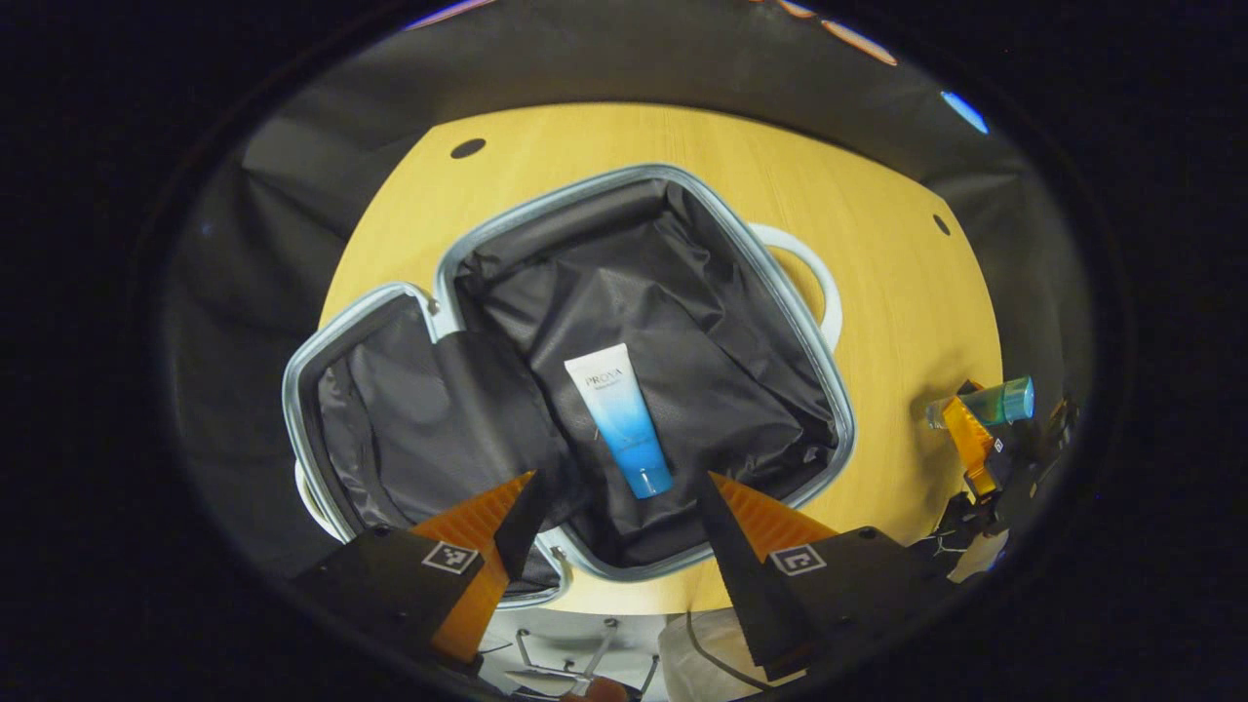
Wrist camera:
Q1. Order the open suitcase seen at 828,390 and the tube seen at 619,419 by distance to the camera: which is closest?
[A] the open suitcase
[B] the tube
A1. A

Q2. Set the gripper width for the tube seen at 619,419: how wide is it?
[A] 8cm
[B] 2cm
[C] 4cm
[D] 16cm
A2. C

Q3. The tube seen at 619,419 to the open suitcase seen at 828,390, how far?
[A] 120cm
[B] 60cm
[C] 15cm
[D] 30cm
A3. C

